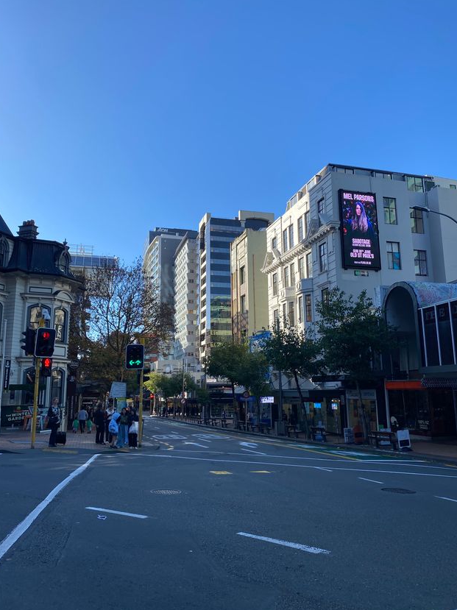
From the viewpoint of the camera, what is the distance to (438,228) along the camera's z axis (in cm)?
4148

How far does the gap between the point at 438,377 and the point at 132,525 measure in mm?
22917

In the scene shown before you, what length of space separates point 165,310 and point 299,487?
32.6 metres

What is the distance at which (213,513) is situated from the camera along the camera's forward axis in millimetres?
8876

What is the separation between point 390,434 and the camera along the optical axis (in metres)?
25.4

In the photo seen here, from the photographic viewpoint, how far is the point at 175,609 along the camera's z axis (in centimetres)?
476

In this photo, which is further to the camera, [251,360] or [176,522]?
[251,360]

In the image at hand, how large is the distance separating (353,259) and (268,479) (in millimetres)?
28828

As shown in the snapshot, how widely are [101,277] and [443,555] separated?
1490 inches

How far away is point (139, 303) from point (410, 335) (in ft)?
68.8

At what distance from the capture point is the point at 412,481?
45.7ft

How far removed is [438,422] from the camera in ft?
100

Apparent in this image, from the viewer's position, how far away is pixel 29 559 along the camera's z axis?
610 centimetres

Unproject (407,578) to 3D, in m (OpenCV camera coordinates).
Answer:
(2.00, 3.06, 5.73)

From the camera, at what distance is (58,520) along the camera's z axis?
26.5ft

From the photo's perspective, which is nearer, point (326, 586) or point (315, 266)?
point (326, 586)

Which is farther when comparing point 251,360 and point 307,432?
point 251,360

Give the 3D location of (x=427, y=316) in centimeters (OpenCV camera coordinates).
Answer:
(1065, 63, 2732)

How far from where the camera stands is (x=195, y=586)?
5.34m

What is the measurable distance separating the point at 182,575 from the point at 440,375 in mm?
23823

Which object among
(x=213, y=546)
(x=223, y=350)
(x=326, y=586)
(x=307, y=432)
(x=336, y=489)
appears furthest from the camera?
(x=223, y=350)

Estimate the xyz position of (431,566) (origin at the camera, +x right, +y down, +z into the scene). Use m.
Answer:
(2.47, 3.17, 6.23)

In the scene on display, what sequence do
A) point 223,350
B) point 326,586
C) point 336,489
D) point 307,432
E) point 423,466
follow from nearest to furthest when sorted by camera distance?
point 326,586 → point 336,489 → point 423,466 → point 307,432 → point 223,350
